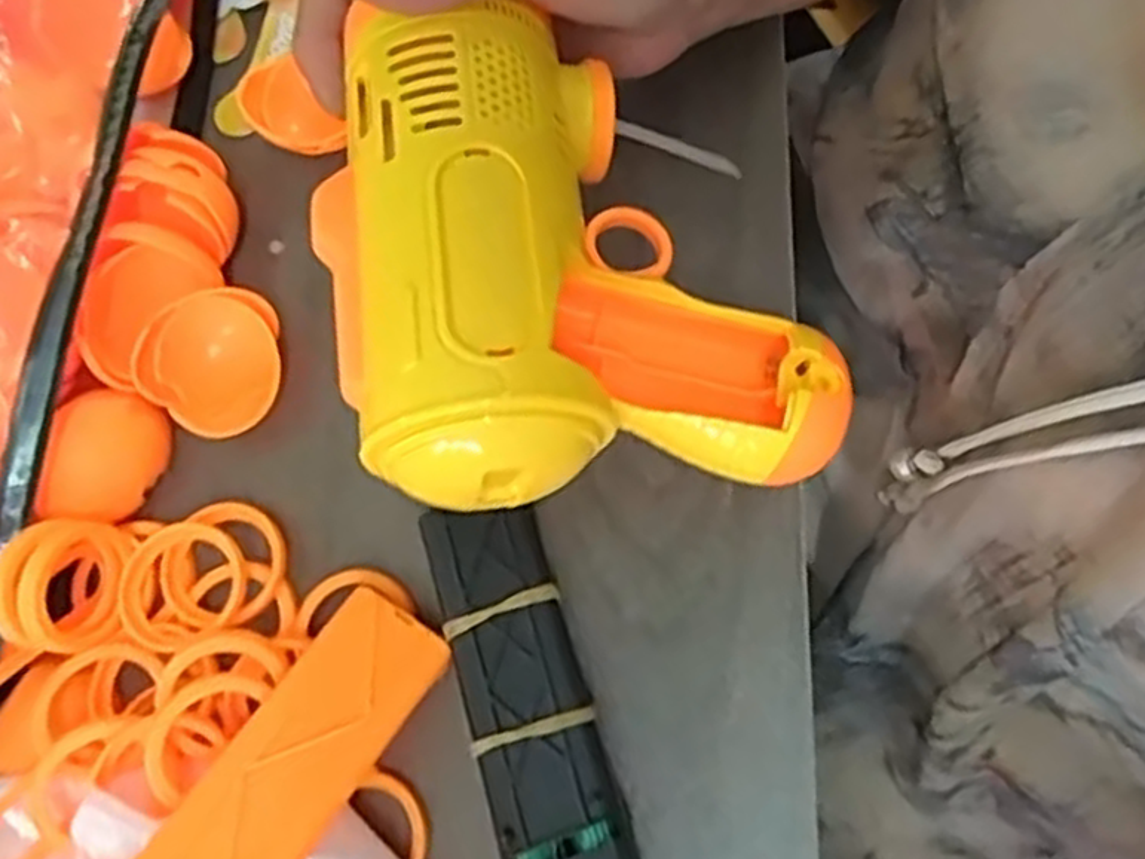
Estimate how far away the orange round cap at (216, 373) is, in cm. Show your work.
Edges: (206, 290), (206, 440)
Real size ~ 4.7 cm
Size in pixels = 440 - 290 = 150 px
Focal length ~ 990 px
Distance = focal length * real size / size in pixels = 990 * 4.7 / 150 = 31.0 cm
